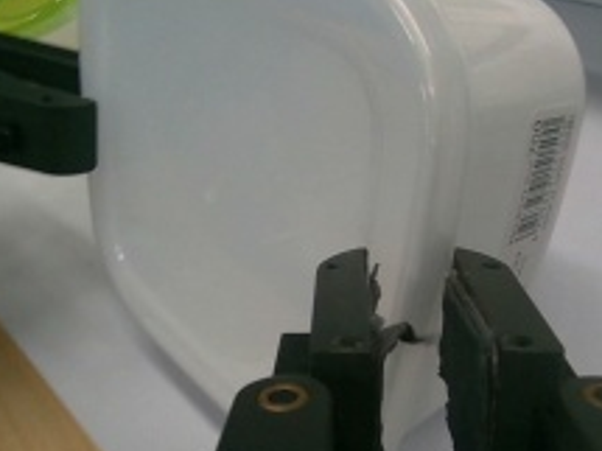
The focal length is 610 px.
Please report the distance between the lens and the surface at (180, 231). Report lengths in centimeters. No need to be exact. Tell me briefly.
18 cm from the camera.
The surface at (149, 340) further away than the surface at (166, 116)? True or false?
true
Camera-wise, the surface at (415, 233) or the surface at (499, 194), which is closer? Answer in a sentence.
I'd say the surface at (415, 233).
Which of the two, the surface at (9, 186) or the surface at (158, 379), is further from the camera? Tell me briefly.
The surface at (9, 186).
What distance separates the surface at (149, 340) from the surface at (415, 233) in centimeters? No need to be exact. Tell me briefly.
~16 cm
